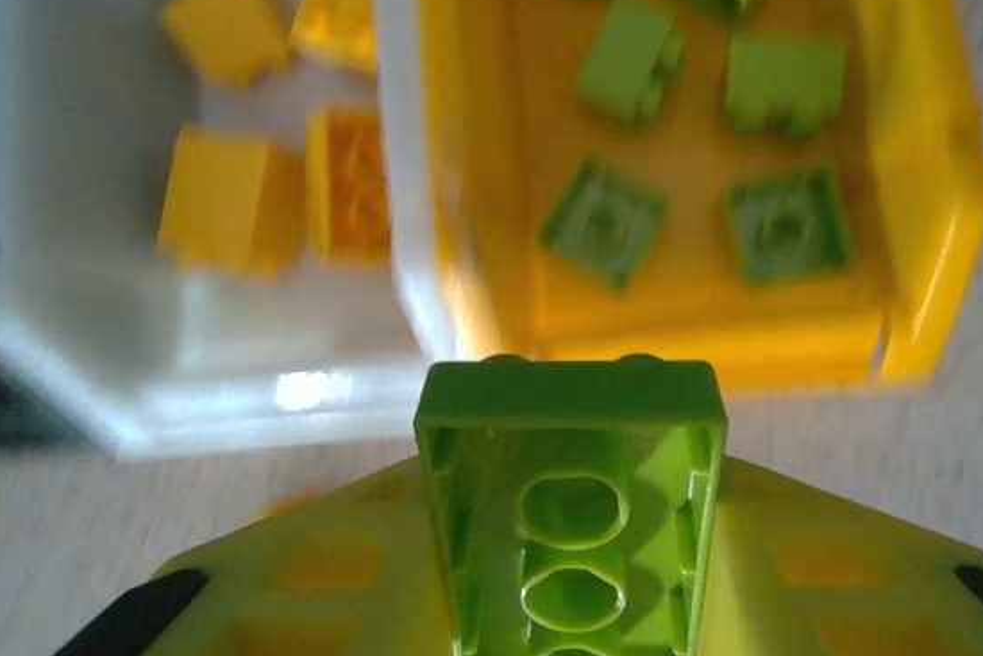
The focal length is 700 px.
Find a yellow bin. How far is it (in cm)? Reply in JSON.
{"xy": [488, 133], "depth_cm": 18.5}
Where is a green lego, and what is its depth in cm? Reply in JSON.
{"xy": [572, 470], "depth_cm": 7.4}
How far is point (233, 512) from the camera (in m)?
0.240
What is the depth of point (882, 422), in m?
0.215
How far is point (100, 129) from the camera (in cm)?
20.8
